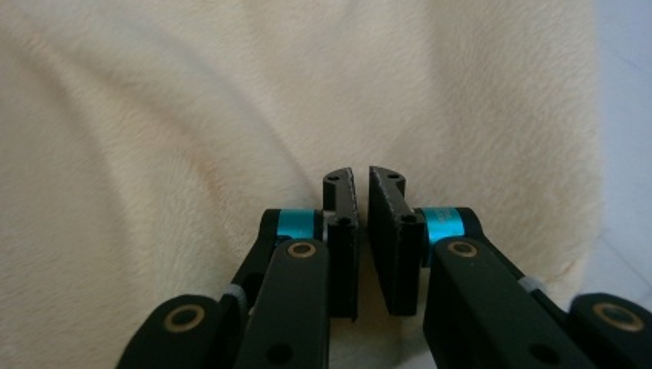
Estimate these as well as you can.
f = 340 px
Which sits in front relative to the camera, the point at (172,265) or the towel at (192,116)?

The point at (172,265).

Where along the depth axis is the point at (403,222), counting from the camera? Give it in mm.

75 mm.

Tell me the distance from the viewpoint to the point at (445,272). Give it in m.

0.063 m.

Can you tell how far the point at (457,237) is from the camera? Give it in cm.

7.3 cm.

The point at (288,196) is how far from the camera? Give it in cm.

12.1 cm.

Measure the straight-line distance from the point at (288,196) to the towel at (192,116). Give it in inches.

2.3 in.

